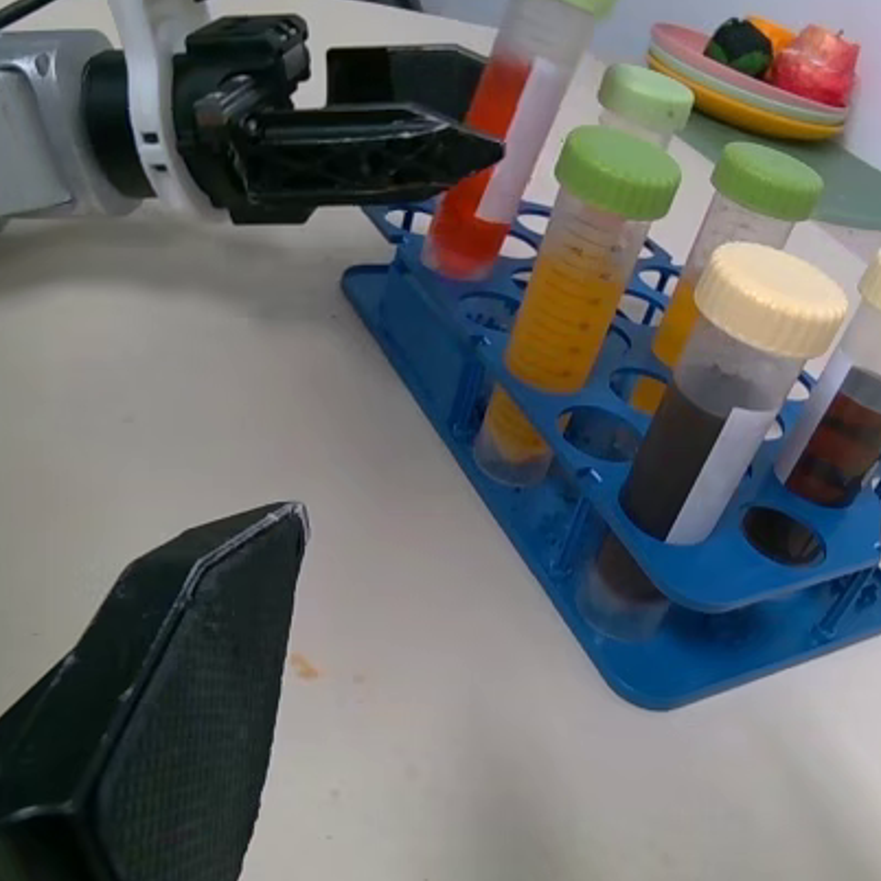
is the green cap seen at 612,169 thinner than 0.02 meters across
no
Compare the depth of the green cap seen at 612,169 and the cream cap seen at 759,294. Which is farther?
the green cap
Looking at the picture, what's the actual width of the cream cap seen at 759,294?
~33 millimeters
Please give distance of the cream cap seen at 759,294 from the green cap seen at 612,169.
~69 millimeters
